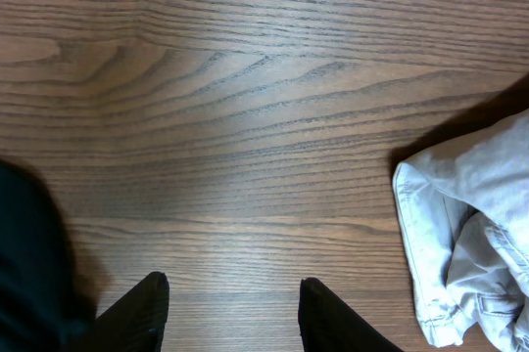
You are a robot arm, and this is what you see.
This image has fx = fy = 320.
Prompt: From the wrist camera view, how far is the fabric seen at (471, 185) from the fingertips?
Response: About 19.8 cm from the fabric seen at (471, 185).

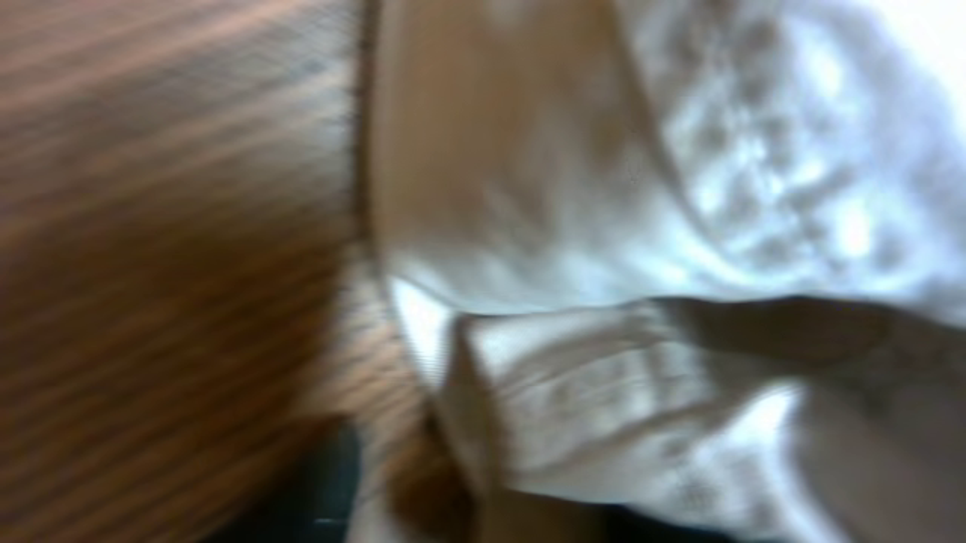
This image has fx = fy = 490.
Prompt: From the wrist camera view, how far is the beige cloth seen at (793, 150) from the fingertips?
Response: About 7.3 cm from the beige cloth seen at (793, 150).

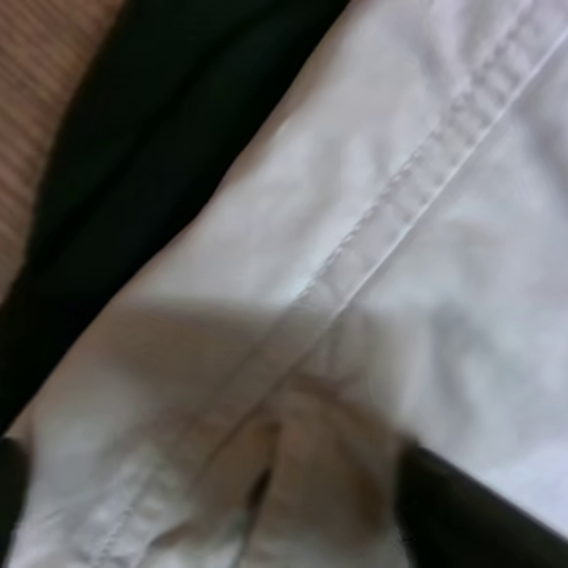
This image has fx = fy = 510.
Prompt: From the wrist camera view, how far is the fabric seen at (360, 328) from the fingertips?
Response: About 3.8 cm from the fabric seen at (360, 328).

